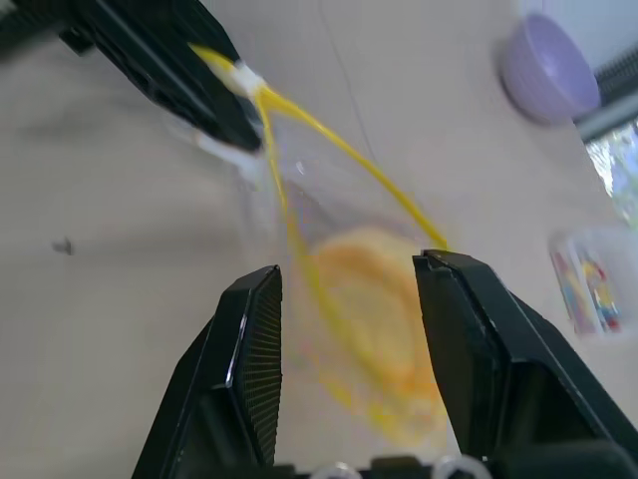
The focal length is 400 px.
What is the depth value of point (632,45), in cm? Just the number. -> 56.2
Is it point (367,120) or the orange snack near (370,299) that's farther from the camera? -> point (367,120)
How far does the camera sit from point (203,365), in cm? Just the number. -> 6.4
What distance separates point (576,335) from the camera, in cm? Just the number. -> 34.0
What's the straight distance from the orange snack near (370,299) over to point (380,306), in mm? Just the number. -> 8
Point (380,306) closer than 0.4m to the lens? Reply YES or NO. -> YES.
